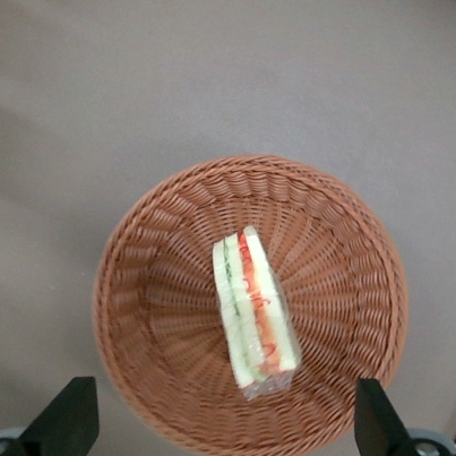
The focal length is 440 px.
Does the gripper have to shift right to be in line with the round reddish-brown basket at (147, 307), which stays put? Yes or no?
Answer:
No.
If the robot picked up the sandwich at (254, 312), which horizontal direction would it need to carry it to reach the round reddish-brown basket at (147, 307)?
Answer:
Left.
